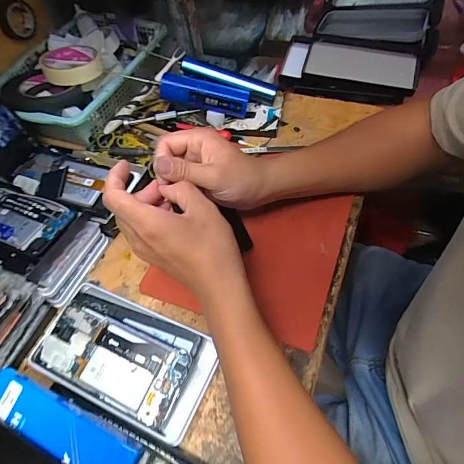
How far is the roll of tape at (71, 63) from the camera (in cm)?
57.3
